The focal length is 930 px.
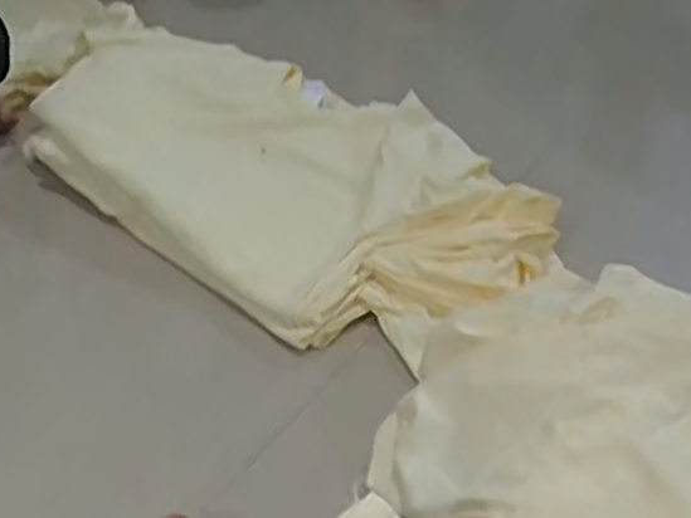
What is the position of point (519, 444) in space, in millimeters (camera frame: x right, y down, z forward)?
(138, 147, 739)

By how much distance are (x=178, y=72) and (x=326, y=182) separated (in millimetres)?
278

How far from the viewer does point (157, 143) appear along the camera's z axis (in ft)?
3.65

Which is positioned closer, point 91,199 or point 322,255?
point 322,255

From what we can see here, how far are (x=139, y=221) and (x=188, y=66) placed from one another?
0.25 m

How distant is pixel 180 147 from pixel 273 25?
714mm

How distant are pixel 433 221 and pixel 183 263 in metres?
0.28

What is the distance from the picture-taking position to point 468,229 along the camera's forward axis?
1003 mm

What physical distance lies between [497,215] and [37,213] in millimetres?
550

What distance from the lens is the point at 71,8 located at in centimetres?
159.3

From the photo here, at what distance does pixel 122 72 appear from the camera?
1175mm

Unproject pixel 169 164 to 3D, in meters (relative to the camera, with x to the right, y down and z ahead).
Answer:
(-0.207, -0.112, 1.093)

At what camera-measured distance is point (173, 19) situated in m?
1.80

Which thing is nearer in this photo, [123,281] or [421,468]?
[421,468]

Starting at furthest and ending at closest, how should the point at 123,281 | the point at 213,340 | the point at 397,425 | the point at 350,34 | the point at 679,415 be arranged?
the point at 350,34 > the point at 123,281 > the point at 213,340 > the point at 397,425 > the point at 679,415

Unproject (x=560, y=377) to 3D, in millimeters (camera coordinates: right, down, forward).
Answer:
(175, 97, 759)

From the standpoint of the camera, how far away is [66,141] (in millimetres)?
1136

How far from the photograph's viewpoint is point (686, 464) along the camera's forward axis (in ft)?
2.34

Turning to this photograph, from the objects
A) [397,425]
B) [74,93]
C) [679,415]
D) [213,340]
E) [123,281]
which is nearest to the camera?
[679,415]

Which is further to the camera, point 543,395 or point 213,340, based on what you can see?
point 213,340

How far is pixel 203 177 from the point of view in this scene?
3.554 feet

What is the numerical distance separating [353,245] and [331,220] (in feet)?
0.19

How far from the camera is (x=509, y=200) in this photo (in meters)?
1.05
